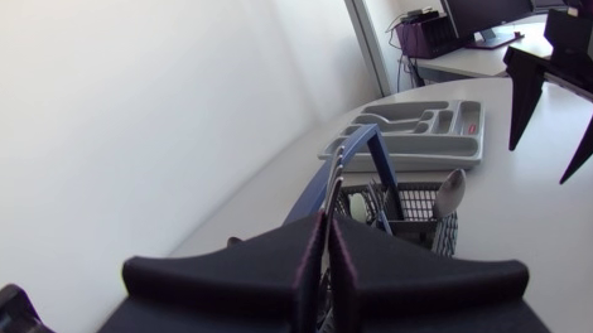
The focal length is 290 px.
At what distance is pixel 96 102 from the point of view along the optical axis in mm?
516

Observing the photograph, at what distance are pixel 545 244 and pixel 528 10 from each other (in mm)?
1538

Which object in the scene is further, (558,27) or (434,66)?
(434,66)

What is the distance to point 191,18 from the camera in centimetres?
68.3

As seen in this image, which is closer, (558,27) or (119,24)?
(558,27)

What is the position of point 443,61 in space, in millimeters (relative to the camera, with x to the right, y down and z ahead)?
(690, -492, 1156)

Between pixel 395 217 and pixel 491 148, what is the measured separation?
0.322 metres

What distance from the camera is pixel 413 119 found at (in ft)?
2.286

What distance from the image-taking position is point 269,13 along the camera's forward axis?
0.901 meters

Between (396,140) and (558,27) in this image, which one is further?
(396,140)

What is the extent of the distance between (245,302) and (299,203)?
6.53 inches

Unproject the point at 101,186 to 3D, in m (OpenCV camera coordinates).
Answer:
(-0.436, 0.053, 0.531)

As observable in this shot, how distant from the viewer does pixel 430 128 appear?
0.577m

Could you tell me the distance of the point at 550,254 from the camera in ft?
0.808

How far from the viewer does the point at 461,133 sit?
577 millimetres

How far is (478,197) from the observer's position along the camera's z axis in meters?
0.402

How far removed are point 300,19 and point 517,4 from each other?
3.912 feet

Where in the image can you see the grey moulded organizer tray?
[419, 133]
